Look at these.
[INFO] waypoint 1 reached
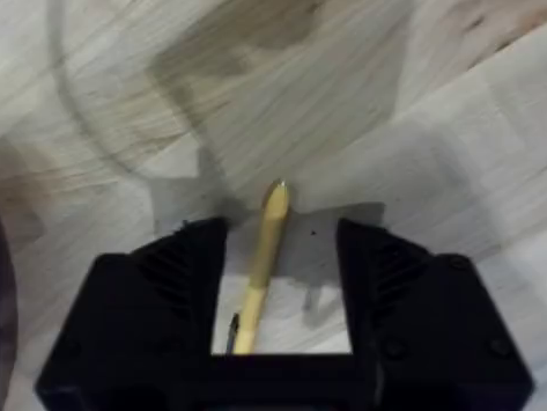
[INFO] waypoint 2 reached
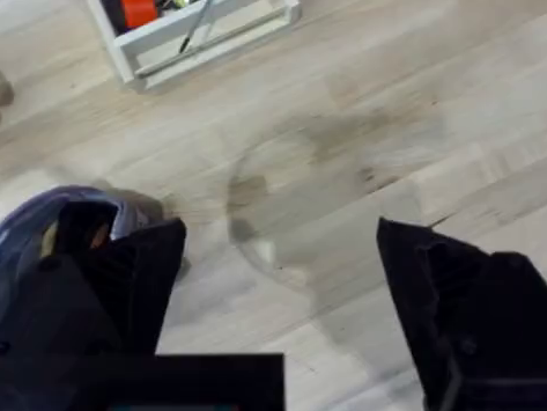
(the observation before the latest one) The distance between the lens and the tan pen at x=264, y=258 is 0.208m.
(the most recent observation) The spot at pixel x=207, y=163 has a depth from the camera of 0.442m.
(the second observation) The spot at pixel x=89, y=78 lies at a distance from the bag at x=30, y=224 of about 0.169m.
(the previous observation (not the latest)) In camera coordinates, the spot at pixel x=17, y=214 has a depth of 0.206m.
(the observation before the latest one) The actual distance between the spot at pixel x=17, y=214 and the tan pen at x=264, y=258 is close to 0.121m.
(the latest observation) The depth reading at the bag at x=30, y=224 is 0.368m.
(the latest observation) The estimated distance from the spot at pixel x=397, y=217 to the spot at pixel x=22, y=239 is 0.355m.
